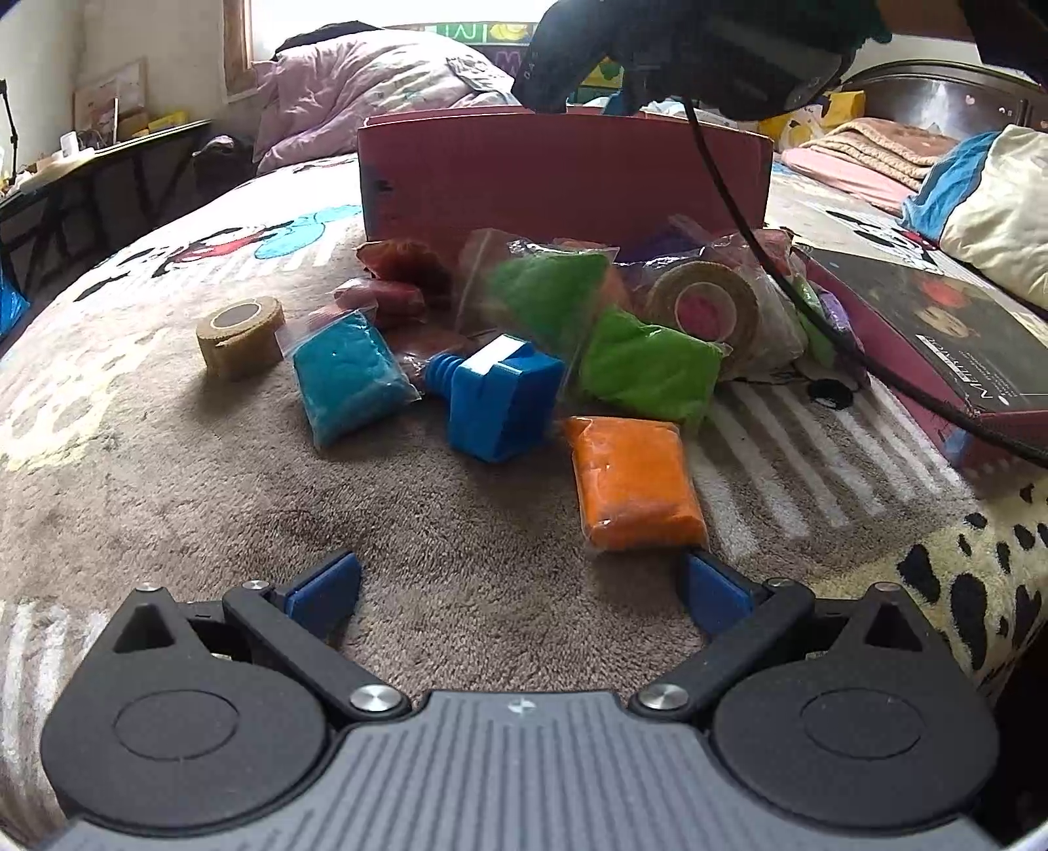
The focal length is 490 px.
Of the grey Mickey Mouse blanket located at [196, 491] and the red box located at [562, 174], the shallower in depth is the grey Mickey Mouse blanket.
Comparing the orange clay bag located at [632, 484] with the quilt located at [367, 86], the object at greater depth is the quilt.
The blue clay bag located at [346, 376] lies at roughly 178 mm from the camera.
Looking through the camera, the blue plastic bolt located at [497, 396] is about 159 mm away.
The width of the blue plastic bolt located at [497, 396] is 43 mm.
